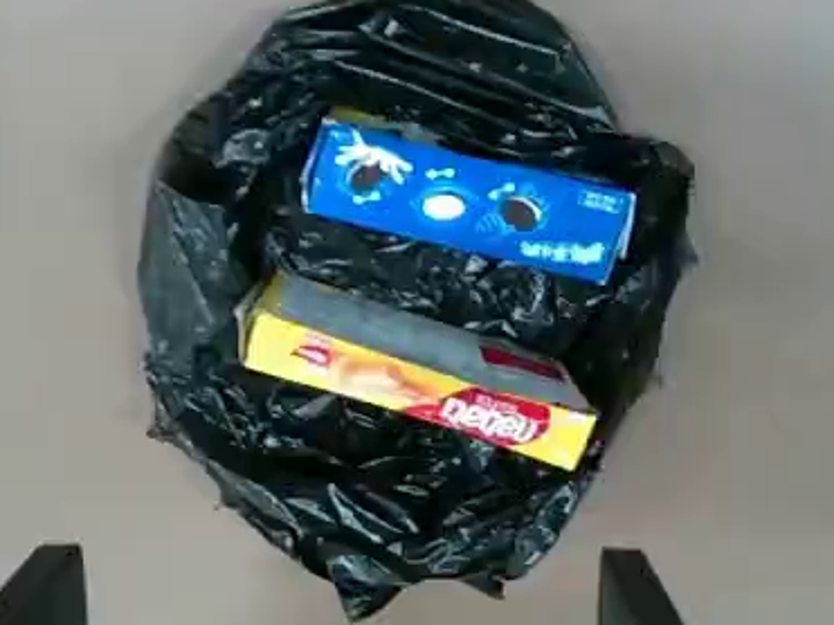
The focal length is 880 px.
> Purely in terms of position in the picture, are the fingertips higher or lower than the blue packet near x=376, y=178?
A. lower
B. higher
A.
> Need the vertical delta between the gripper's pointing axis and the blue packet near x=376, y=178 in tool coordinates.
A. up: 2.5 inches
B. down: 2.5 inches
A.
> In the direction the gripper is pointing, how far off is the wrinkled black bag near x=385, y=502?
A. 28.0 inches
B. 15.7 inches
B.
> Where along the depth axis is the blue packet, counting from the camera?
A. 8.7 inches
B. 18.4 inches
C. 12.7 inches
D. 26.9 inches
B.
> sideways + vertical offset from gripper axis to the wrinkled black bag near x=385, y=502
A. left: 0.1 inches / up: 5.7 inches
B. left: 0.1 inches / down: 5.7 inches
B.
